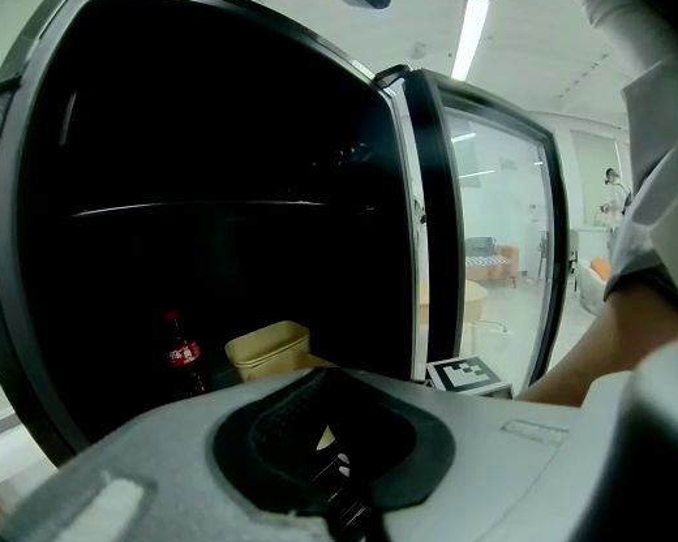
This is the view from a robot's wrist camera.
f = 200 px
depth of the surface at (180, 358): 242 mm.
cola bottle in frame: Y.
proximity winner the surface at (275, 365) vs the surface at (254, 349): The surface at (275, 365).
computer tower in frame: N.
